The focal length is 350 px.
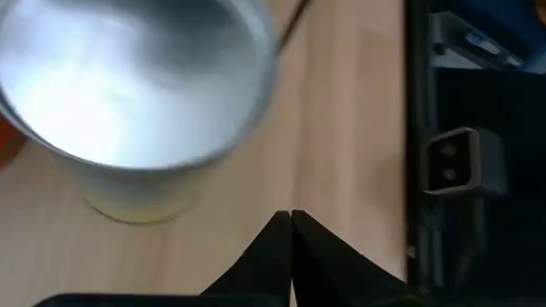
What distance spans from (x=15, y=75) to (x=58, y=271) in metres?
0.101

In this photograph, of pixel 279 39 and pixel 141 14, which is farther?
pixel 279 39

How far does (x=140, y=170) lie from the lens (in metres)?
0.077

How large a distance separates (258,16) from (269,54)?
0.011 m

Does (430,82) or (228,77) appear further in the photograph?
(430,82)

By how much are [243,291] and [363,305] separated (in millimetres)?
20

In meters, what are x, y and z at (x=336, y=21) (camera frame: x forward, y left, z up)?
(0.299, -0.053, 0.112)

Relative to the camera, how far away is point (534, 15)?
3.226 feet

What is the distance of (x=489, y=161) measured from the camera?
23.1cm

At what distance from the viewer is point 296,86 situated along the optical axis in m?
0.265

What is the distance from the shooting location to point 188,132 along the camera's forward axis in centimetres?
8.2

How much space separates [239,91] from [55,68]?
43 mm

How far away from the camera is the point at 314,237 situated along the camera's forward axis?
8.5 cm

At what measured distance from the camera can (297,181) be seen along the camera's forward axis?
0.241 metres

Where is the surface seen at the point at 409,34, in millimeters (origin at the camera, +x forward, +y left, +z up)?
(326, -126, 110)

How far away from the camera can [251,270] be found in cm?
6.6

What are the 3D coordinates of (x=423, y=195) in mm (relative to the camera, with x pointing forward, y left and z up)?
(263, -113, -32)

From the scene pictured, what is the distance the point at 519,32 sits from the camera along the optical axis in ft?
3.085

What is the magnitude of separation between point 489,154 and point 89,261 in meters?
0.243

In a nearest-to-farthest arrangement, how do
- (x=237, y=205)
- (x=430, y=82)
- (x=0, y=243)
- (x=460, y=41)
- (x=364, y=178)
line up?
(x=0, y=243) < (x=237, y=205) < (x=364, y=178) < (x=430, y=82) < (x=460, y=41)

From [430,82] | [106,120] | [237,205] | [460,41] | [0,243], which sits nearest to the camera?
[106,120]

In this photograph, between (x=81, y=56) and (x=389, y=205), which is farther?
(x=389, y=205)
